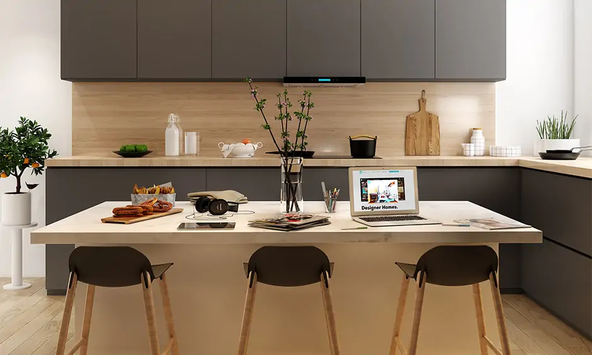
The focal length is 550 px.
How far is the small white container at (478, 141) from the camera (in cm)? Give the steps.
Opposite edges: (477, 127), (477, 156)
Real size ≈ 24.4 cm
Size in the image = 156 − 127 = 29 px
Depth = focal length × real size / size in the image = 550 × 24.4 / 29 = 462.8 cm
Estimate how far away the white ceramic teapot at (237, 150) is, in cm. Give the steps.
Opposite edges: (218, 146), (262, 145)
Real size ≈ 35.2 cm
Size in the image = √((262 − 218)² + (146 − 145)²) = 44 px
Depth = focal length × real size / size in the image = 550 × 35.2 / 44 = 440.0 cm
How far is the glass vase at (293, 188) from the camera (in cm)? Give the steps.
Opposite edges: (291, 157), (291, 212)
Real size ≈ 26.2 cm
Size in the image = 212 − 157 = 55 px
Depth = focal length × real size / size in the image = 550 × 26.2 / 55 = 262.0 cm
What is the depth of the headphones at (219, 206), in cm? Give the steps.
Opposite edges: (194, 203), (238, 210)
Real size ≈ 19.9 cm
Size in the image = √((238 − 194)² + (210 − 203)²) = 45 px
Depth = focal length × real size / size in the image = 550 × 19.9 / 45 = 243.2 cm
